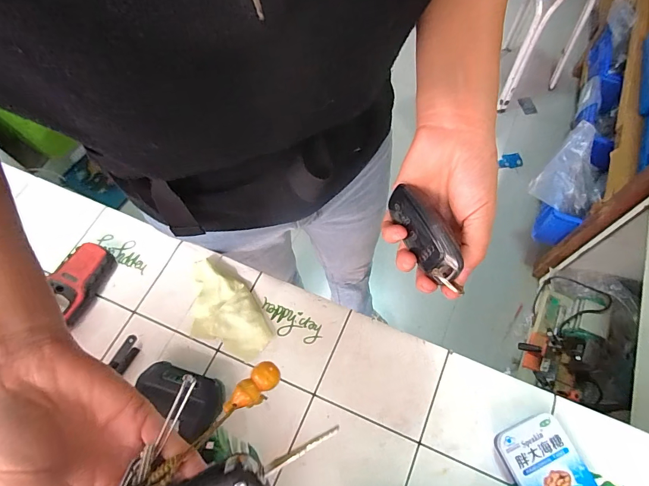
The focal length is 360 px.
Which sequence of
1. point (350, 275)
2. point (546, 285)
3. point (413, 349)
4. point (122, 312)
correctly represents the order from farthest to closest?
point (546, 285)
point (350, 275)
point (122, 312)
point (413, 349)

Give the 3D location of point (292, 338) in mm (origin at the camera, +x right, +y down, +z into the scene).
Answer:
(-35, 112, 411)

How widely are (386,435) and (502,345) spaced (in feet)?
2.842

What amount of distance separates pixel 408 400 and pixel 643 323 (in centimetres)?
53.8

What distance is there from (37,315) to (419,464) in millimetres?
341

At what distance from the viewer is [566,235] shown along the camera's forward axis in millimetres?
999

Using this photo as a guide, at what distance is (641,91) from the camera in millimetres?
974

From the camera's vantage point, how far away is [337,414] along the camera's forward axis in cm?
36.9

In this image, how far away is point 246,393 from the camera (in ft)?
0.710

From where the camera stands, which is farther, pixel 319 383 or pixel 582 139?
pixel 582 139

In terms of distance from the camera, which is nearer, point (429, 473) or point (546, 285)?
point (429, 473)

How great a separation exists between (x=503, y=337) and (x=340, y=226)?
0.819m

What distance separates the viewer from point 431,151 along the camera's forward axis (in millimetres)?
243

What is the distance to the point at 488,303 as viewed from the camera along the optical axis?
1.141 meters

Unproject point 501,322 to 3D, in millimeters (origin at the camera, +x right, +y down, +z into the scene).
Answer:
(568, 257, 1097)

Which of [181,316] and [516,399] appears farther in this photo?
[181,316]

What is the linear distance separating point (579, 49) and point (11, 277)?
202.1cm

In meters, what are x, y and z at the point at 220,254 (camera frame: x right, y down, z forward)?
(-0.130, 0.017, 0.469)

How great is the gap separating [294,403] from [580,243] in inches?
37.46

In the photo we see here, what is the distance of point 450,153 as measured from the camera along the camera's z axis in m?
0.237

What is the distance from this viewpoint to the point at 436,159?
9.55 inches

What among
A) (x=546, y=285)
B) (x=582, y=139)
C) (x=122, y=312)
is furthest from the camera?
(x=546, y=285)

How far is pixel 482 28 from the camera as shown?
242 millimetres
